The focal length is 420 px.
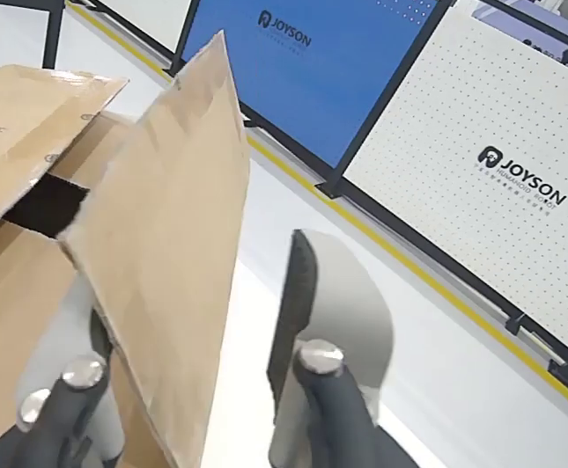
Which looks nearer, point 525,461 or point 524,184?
point 525,461

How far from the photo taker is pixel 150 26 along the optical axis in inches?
121.31

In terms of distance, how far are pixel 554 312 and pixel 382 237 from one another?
854mm

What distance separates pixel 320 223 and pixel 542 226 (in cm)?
100.9

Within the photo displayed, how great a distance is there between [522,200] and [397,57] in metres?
0.924

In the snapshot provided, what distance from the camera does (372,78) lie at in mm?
2396

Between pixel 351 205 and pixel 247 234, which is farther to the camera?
pixel 351 205

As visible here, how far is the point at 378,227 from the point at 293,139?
0.794m

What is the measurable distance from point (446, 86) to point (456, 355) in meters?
1.280

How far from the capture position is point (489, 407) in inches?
65.23

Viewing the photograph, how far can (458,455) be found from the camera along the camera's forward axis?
1.405 metres

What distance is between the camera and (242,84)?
9.417 ft

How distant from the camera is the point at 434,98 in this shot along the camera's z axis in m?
2.258

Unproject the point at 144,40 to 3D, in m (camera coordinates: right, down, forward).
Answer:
(-1.067, -1.448, 3.146)

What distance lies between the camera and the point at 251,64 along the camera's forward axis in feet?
9.133

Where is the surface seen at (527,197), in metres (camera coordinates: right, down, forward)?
(1.109, -0.150, 2.131)

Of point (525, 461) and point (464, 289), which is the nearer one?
point (525, 461)

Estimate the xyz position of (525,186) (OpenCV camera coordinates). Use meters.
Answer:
(1.098, -0.198, 2.126)

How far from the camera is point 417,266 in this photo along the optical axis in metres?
2.265

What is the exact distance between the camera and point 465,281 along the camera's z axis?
2.370 m

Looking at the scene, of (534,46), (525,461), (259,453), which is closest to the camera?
(259,453)

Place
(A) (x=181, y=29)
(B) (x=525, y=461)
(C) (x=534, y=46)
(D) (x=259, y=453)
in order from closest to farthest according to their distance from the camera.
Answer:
(D) (x=259, y=453)
(B) (x=525, y=461)
(C) (x=534, y=46)
(A) (x=181, y=29)

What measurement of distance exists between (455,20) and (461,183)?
0.778 m
